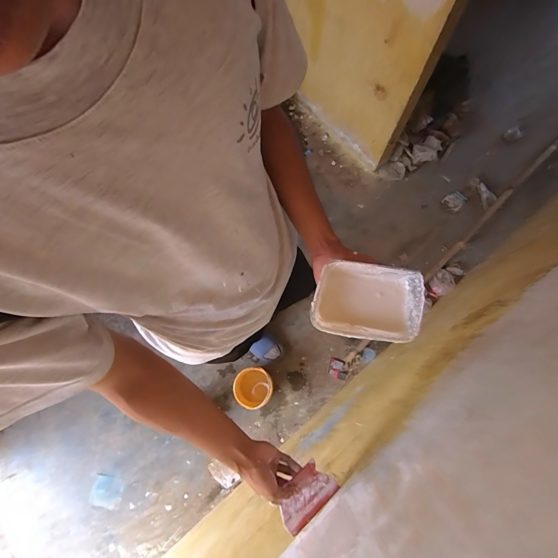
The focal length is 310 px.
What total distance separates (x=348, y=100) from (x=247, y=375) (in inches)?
53.07

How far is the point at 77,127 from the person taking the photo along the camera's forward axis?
16.1cm

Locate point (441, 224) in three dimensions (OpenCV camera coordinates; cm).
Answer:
(83.2, -28.0, 156.1)

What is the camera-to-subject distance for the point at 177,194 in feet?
0.807

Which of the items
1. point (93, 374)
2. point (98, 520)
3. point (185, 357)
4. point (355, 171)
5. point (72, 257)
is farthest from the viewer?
point (355, 171)

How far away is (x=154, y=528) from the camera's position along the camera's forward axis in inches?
46.79

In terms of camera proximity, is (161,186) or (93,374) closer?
(161,186)

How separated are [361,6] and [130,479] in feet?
6.720

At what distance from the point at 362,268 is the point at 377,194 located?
1255 mm

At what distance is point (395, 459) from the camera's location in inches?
21.28

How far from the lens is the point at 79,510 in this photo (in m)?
1.217

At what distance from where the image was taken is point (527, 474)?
1.058 feet

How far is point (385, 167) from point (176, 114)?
5.403ft

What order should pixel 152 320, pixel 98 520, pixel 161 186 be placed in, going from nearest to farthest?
1. pixel 161 186
2. pixel 152 320
3. pixel 98 520

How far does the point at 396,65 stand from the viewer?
1.153 meters

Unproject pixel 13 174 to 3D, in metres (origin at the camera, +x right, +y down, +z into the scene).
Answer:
(-0.134, -0.053, 0.154)

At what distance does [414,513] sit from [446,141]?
173.9 cm

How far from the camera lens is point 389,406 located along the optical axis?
784 mm

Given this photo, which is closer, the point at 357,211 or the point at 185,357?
the point at 185,357

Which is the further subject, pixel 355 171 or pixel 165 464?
pixel 355 171

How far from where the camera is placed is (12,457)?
1.295m

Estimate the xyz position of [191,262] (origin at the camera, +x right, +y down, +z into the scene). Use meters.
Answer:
(-0.090, -0.017, 0.313)

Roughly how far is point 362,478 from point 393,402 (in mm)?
268
